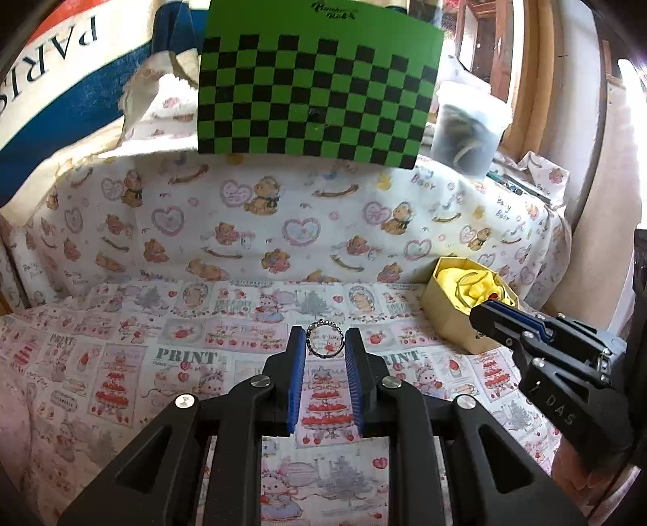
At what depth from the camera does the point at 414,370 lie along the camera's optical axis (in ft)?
0.63

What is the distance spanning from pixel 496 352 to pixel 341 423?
0.621ft

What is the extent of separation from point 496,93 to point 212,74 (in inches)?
28.69

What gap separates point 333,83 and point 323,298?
7.64 inches

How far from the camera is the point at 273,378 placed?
3.20 inches

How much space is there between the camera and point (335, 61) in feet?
0.40

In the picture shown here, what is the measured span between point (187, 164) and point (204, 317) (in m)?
0.13

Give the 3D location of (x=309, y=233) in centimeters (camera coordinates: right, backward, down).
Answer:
(-1.2, -23.5, -3.5)

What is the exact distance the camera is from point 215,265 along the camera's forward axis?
9.38 inches

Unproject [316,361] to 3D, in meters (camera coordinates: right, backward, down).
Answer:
(-0.005, -0.191, 0.073)

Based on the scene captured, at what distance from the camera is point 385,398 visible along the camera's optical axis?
7.2 cm

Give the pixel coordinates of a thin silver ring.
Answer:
[324, 325]

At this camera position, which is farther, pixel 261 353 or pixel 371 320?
pixel 371 320

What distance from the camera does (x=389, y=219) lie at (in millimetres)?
234

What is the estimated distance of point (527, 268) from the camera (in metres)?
0.31

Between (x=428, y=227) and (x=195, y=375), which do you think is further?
(x=428, y=227)

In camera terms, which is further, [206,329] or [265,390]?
[206,329]

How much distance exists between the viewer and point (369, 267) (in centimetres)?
27.1
